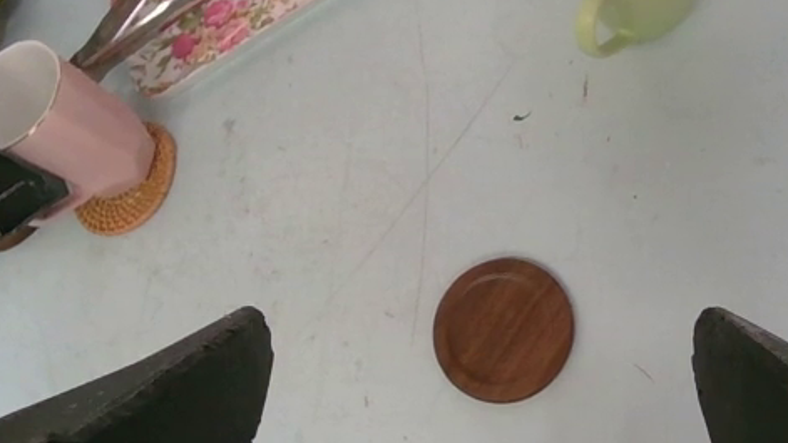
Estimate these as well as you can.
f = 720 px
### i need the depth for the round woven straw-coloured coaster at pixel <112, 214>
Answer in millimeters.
about 573 mm

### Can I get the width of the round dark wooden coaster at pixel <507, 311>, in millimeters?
about 88 mm

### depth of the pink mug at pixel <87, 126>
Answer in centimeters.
about 49.5 cm

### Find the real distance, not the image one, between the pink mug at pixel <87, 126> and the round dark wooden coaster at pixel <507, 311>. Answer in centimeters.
about 31.7 cm

